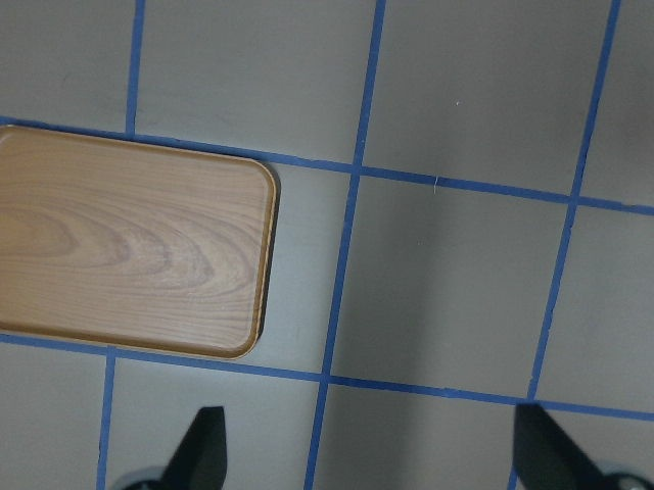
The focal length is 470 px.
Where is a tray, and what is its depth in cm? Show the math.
Position in the image: (135, 245)
Endpoints: (116, 344), (141, 144)
Apparent size = sqrt((141 - 116)^2 + (344 - 144)^2) = 202 px
True size ≈ 22.1 cm
Distance from the camera = focal length * true size / apparent size = 470 * 22.1 / 202 = 51.4 cm
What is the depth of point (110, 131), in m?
0.494
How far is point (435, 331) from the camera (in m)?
0.534
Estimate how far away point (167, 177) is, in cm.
50.1
